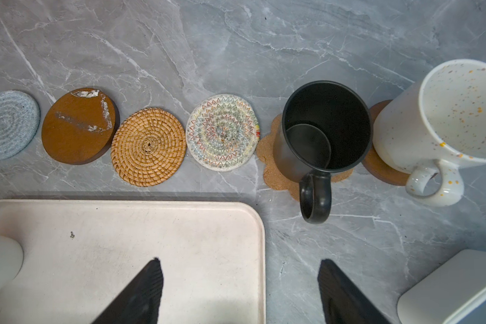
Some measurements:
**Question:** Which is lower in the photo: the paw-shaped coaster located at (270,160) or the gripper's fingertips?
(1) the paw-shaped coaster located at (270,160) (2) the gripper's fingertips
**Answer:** (2)

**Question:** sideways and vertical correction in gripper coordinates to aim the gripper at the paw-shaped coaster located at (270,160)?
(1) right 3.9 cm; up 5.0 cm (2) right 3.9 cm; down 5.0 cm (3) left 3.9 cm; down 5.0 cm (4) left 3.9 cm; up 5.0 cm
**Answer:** (2)

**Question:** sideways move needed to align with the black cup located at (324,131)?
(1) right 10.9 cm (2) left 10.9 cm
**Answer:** (1)

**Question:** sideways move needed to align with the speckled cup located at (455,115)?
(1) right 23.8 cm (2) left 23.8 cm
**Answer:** (1)

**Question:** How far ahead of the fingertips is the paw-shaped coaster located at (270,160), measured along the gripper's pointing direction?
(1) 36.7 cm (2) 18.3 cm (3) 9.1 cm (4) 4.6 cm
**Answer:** (2)

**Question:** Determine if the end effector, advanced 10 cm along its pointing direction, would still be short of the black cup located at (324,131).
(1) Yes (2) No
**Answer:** (1)

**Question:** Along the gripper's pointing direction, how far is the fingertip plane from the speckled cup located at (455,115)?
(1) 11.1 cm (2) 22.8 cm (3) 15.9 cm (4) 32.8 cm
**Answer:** (3)

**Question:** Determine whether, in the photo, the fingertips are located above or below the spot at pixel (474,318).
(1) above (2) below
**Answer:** (1)

